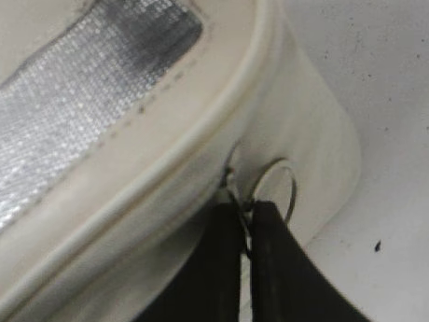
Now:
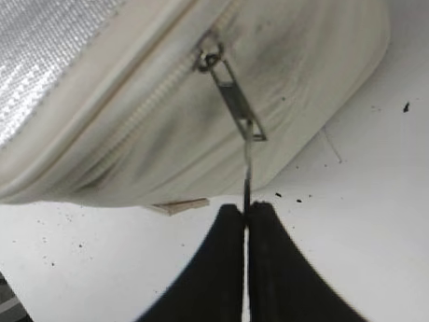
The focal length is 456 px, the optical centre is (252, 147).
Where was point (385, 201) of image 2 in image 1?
out of view
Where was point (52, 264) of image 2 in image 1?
out of view
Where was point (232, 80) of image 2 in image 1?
moved
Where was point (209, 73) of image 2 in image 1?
moved
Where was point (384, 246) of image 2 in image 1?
out of view
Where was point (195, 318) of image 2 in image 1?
on the gripper
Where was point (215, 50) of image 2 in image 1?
moved
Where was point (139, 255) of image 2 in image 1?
out of view
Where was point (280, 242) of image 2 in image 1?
on the gripper
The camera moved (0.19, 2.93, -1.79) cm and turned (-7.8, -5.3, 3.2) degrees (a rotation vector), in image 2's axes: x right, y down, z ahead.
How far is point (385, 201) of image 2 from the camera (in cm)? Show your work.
In image 1: out of view, so can't triangulate
Depth by eye ≈ 20.5 cm
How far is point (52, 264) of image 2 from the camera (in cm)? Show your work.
In image 1: out of view, so can't triangulate
Depth by eye ≈ 27.5 cm
